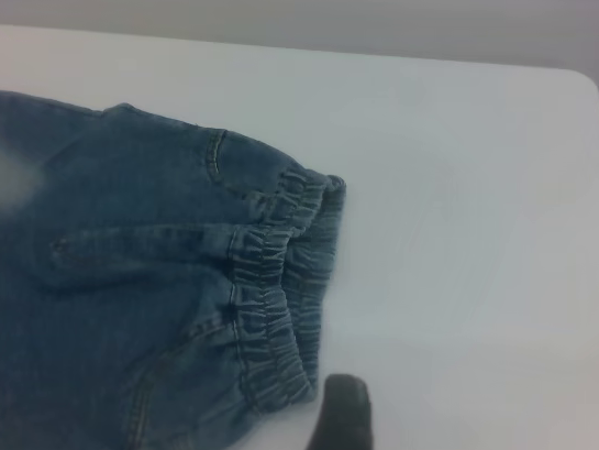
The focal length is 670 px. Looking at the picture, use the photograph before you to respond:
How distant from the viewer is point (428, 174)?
61.4 centimetres

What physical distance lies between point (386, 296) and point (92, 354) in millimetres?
219

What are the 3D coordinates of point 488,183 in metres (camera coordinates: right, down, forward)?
(0.170, -0.037, 0.608)

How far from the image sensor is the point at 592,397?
18.07 inches

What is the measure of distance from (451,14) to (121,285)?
0.501 metres

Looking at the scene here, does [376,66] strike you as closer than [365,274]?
No

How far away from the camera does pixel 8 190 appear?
56.4 cm

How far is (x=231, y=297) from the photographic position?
48.8 centimetres

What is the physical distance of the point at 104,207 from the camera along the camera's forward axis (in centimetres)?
55.1

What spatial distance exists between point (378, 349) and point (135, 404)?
0.566 feet

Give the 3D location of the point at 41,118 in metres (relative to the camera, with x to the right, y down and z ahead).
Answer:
(-0.240, -0.099, 0.625)

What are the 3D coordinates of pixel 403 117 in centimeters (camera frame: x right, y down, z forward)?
(10.3, -10.7, 66.9)

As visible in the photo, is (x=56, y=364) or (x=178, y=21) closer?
(x=56, y=364)

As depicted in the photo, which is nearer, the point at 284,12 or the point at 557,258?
the point at 557,258

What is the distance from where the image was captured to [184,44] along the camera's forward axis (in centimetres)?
74.4

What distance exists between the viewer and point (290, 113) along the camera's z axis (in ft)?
2.196

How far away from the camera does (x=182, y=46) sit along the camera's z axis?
2.429 ft

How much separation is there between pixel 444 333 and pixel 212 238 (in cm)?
19.0

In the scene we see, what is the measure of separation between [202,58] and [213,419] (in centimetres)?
42.5

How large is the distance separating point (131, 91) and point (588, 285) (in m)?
0.464

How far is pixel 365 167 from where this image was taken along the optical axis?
2.022 feet
